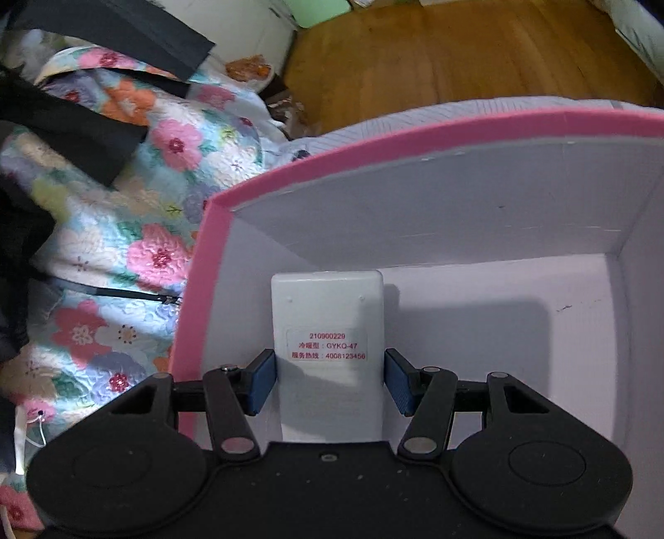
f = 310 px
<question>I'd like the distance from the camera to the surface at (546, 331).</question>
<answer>13.1 centimeters.</answer>
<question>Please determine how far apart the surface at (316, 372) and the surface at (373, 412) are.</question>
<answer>3.1 centimeters.</answer>
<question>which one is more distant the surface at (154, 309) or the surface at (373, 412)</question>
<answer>The surface at (154, 309).</answer>
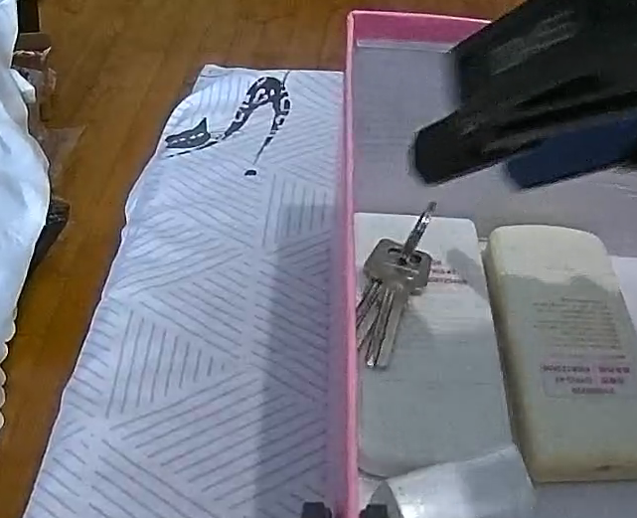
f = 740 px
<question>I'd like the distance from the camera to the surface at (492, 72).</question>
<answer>14.3 centimeters.</answer>
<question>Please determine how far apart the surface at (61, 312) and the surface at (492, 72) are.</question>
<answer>107.8 centimeters.</answer>
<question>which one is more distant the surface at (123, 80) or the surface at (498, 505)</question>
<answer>The surface at (123, 80).</answer>
